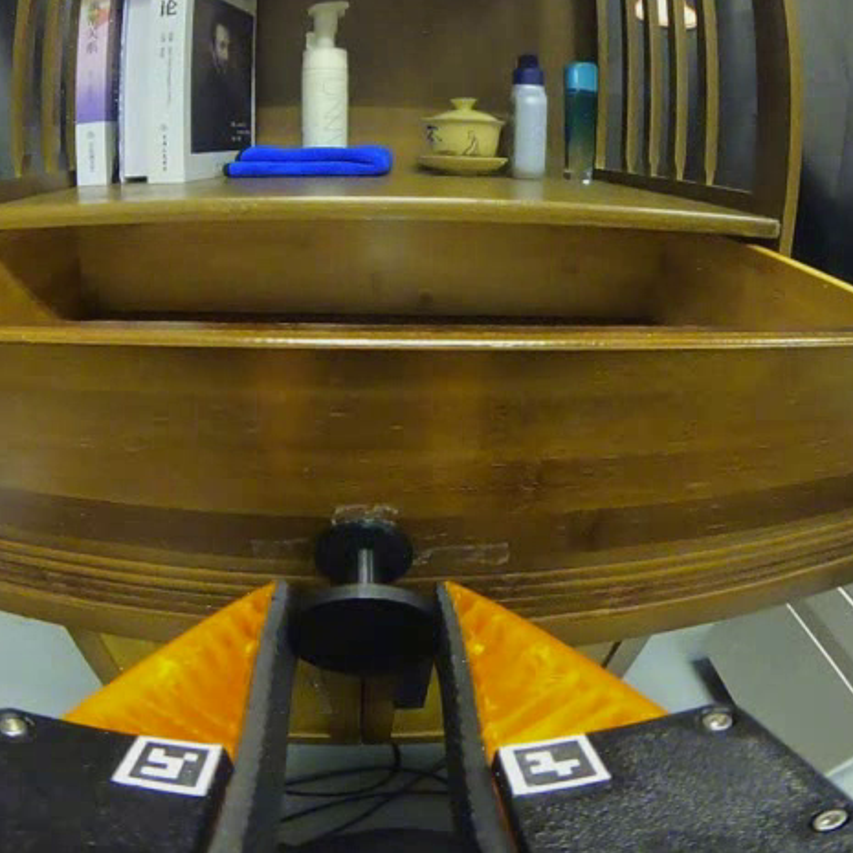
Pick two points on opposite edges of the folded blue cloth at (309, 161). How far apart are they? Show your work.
True size: about 13.6 cm
Edges: (231, 162), (393, 160)
Apparent size = sqrt((393 - 231)^2 + (162 - 160)^2) = 162 px
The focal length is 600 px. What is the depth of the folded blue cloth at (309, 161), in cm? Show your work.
Depth = focal length * true size / apparent size = 600 * 13.6 / 162 = 50.4 cm
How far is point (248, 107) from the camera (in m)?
0.547
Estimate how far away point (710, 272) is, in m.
0.367
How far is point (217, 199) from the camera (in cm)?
30.4
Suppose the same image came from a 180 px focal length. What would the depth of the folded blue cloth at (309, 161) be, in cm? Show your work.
Depth = focal length * true size / apparent size = 180 * 13.6 / 162 = 15.1 cm
